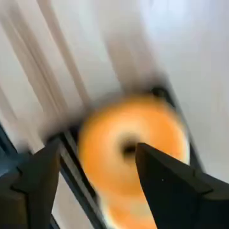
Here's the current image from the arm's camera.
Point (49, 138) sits 9 in from the camera.
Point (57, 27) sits 7 in from the camera.
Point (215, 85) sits 9 in from the camera.
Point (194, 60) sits 8 in from the camera.
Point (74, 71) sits 8 in from the camera.
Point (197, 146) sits 9 in from the camera.
